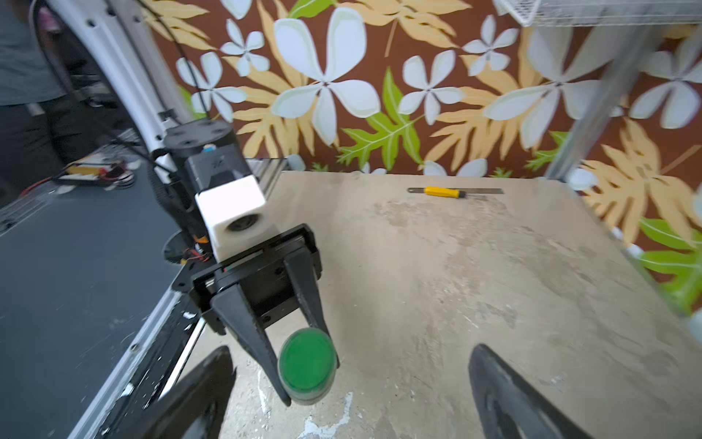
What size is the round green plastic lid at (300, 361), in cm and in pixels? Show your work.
True size: about 3.2 cm
Edge pixels: (279, 361), (335, 361)
Size in pixels = 335 - 279 = 56 px
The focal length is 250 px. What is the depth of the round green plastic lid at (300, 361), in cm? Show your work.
Depth = focal length * true size / size in pixels = 250 * 3.2 / 56 = 14.3 cm
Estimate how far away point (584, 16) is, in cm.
33.4
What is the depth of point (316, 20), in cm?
49.3
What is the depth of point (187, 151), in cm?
19.9
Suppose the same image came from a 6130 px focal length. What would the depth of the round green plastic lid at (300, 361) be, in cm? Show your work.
Depth = focal length * true size / size in pixels = 6130 * 3.2 / 56 = 350.3 cm
